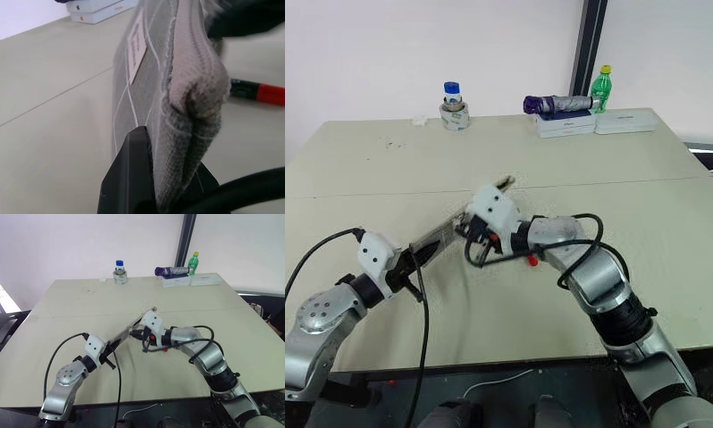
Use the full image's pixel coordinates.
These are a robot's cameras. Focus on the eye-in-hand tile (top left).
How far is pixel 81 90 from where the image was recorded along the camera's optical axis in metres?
0.29

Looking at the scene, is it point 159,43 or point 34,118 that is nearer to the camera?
point 159,43

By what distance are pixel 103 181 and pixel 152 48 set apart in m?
0.08

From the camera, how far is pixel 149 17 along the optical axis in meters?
0.14

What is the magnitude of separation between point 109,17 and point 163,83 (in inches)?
22.08

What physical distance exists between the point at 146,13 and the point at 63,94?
0.19 m

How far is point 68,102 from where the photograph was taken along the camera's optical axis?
0.900ft

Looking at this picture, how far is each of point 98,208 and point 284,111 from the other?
207mm

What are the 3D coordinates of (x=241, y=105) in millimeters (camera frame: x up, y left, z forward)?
(1, -96, 225)

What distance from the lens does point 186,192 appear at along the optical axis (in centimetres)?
6.1

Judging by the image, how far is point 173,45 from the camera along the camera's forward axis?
0.07 meters

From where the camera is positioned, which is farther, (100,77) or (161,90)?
(100,77)

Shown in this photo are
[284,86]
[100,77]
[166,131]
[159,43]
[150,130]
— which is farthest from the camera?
[100,77]

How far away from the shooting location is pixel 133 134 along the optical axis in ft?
0.26

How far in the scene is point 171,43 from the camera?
0.251 feet

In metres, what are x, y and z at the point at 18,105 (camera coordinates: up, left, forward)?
(0.002, 0.159, 0.284)

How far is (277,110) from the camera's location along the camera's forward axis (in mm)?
213
